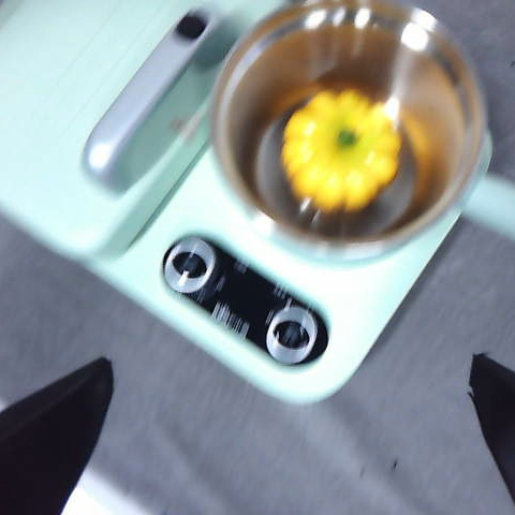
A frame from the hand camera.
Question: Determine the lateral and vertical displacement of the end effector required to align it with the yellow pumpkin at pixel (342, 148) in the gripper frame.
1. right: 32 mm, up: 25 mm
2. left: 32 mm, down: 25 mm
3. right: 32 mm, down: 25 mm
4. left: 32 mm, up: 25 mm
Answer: 1.

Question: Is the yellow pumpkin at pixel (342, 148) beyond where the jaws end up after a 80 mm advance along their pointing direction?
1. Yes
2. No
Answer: 1.

